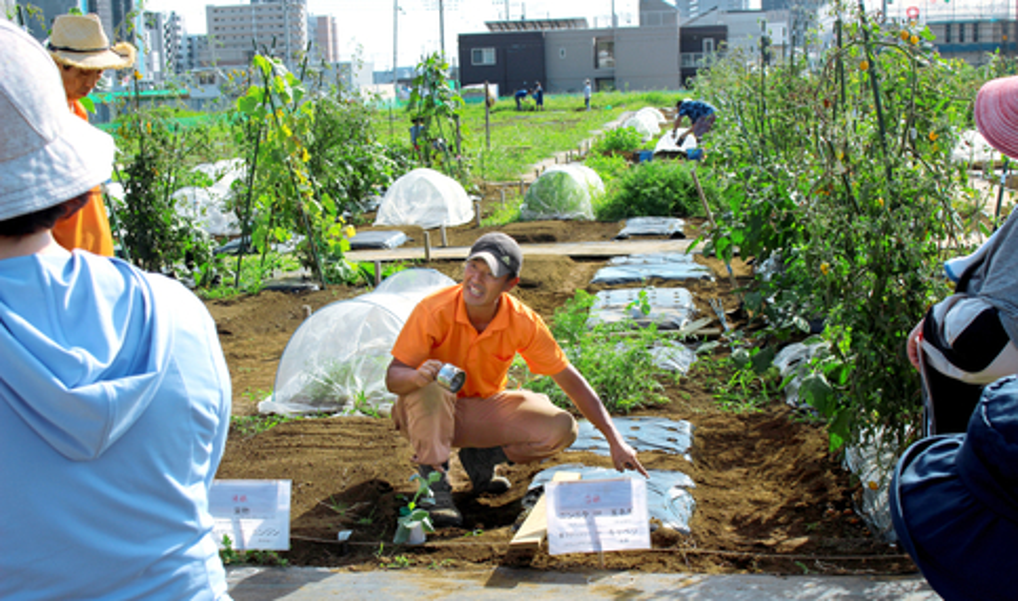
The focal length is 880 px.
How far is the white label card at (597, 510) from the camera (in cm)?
274.2
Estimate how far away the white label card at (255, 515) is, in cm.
282.4
